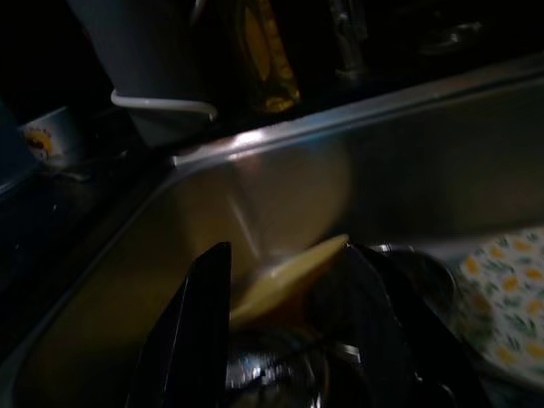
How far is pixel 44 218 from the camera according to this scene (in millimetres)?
423

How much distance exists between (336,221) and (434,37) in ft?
0.766

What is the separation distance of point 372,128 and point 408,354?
388 mm

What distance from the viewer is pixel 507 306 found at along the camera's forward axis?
1.294 ft

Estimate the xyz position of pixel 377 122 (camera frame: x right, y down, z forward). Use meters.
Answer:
(0.112, -0.086, 0.431)

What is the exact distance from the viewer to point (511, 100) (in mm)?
392

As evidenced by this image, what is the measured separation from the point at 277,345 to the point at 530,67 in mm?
354

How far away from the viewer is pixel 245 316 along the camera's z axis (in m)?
0.406

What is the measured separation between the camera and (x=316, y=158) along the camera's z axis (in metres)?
0.462

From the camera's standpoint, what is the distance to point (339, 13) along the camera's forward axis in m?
0.432

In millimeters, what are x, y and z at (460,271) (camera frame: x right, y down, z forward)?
(205, 73, 445)

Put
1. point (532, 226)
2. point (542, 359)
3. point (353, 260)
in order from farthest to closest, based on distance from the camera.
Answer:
point (532, 226) → point (542, 359) → point (353, 260)

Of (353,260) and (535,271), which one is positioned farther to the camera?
(535,271)

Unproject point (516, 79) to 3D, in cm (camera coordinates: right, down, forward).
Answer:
(23.3, -11.9, 39.0)

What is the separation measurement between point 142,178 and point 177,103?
9.8cm

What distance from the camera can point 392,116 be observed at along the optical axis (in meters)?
0.426

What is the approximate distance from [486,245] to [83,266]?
421 mm

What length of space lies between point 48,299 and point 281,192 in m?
0.273

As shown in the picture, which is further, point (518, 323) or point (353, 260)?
point (518, 323)

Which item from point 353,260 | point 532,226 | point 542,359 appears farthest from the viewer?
point 532,226

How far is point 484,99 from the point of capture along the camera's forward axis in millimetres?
398

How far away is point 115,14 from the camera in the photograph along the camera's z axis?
0.427 m

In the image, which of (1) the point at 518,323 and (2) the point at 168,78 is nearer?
(1) the point at 518,323
